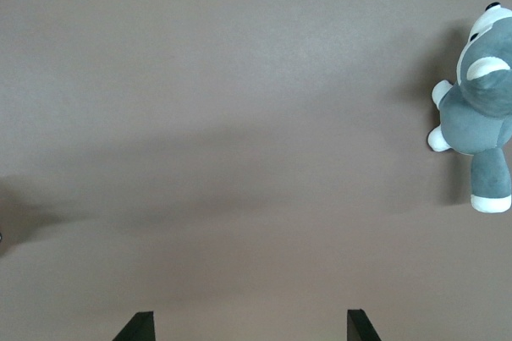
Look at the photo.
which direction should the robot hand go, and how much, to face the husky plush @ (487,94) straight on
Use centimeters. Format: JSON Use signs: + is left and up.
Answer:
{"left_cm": -27.3, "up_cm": 15.6}
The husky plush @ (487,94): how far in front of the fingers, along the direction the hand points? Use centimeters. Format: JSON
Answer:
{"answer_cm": 24.5}
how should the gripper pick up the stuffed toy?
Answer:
gentle squeeze around the body
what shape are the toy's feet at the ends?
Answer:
rounded
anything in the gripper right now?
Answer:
No, there's nothing between the fingers.
